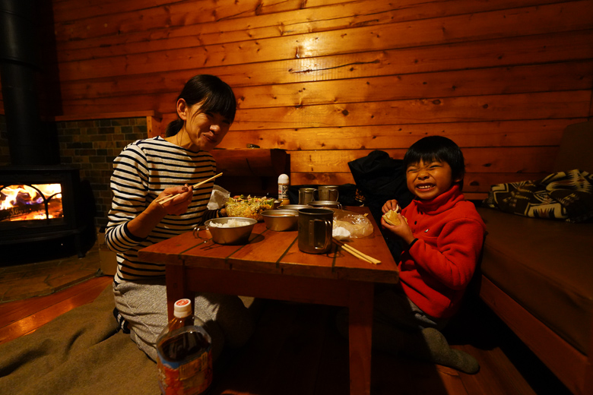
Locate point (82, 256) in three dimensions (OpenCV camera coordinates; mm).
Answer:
(-2259, 622, 2668)

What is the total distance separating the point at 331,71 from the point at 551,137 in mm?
1940

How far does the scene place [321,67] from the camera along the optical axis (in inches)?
96.7

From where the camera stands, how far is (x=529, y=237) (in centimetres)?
121

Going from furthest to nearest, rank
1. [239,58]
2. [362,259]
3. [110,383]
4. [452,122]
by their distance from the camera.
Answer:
1. [239,58]
2. [452,122]
3. [110,383]
4. [362,259]

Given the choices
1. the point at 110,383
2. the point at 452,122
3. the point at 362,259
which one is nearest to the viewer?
the point at 362,259

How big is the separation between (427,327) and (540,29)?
8.30ft

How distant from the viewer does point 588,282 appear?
2.51 ft

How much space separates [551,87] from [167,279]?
119 inches

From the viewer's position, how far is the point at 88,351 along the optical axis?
4.04 ft

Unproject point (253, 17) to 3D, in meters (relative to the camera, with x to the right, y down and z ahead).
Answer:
(-0.44, -1.84, 2.58)

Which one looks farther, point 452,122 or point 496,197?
point 452,122

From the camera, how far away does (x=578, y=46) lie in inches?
78.4

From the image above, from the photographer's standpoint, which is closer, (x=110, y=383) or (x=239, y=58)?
(x=110, y=383)

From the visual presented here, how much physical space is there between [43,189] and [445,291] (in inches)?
139

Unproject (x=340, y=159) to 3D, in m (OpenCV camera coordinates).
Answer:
(0.43, -0.38, 2.49)

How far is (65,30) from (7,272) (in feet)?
9.38

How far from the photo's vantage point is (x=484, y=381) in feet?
3.73

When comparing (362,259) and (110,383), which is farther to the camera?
(110,383)

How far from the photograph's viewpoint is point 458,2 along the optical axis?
215 centimetres

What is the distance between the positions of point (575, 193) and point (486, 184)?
0.78m

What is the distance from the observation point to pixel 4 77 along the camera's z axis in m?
2.64

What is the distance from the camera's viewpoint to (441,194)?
1.25 m
